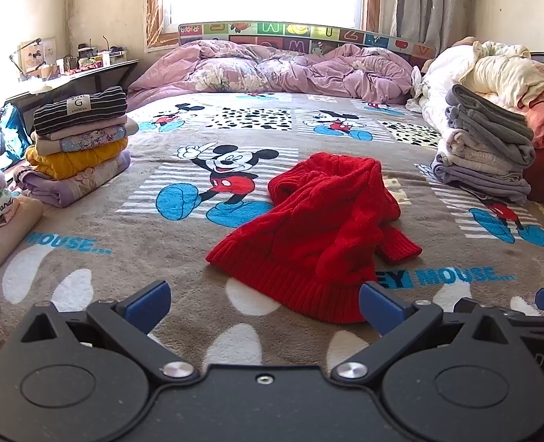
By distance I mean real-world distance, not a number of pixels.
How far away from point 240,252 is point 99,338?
278 millimetres

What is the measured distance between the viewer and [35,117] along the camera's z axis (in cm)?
38.5

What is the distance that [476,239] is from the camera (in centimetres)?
43.3

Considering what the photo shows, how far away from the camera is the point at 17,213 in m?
0.364

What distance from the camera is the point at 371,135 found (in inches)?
34.78

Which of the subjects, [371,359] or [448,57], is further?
[448,57]

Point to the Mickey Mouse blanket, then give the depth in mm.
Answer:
[138,237], 401 mm

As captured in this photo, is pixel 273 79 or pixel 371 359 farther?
pixel 273 79

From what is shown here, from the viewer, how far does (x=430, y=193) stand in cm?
57.2

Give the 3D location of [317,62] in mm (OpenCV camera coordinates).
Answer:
(274, -943, 1563)

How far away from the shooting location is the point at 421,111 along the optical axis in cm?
128.9

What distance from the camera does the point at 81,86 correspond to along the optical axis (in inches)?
68.43

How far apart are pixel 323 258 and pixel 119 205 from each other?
37.0 cm

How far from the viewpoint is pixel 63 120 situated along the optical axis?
419 millimetres

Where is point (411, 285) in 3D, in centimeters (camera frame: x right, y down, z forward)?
(18.4, 8.5, 35.0)

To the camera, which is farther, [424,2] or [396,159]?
[424,2]

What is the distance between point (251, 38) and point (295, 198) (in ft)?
5.559

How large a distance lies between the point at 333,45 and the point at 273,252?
176.7 centimetres
